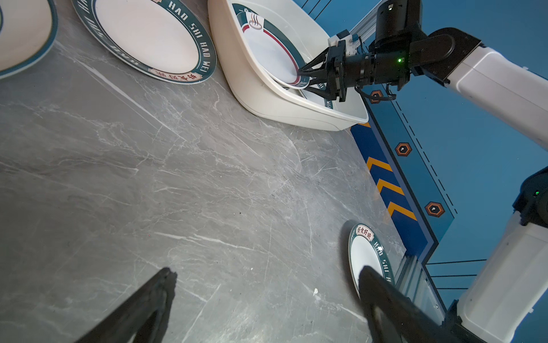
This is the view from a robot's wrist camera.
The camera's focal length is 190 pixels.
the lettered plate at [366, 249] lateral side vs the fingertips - right
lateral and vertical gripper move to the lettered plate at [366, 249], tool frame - right by 9.2 inches, down by 10.6 inches
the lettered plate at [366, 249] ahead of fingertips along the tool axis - 10.1 inches
